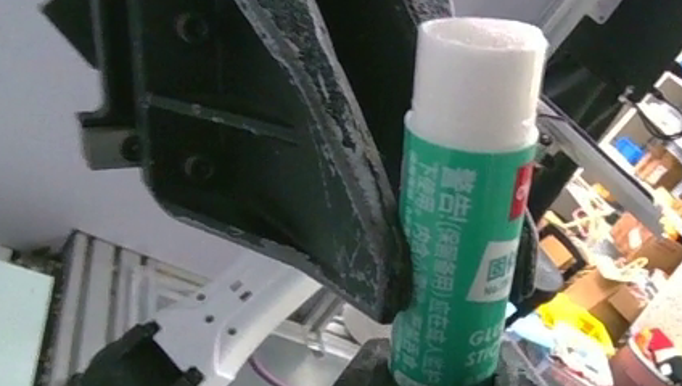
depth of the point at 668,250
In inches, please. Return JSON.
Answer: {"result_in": 153.3}
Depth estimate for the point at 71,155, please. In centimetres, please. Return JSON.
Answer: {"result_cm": 76.5}
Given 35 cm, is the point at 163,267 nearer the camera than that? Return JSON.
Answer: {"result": false}
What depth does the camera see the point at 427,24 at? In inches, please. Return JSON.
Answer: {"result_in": 4.0}
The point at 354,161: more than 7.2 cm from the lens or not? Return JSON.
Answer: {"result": true}
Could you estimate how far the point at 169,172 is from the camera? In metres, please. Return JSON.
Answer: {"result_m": 0.158}
